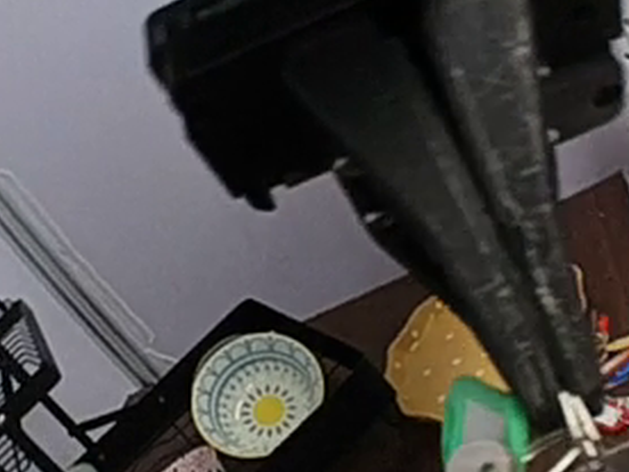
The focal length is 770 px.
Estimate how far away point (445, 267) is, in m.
0.12
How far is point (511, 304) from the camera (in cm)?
11.6
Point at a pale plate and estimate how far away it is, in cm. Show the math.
Position in the image: (260, 381)
Edges: (204, 439), (299, 344)
Apparent size = sqrt((299 - 204)^2 + (439 - 344)^2) = 134 px
Physical size ≈ 12.4 cm
Depth = focal length * physical size / apparent size = 770 * 12.4 / 134 = 71.3 cm
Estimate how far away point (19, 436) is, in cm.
49.7
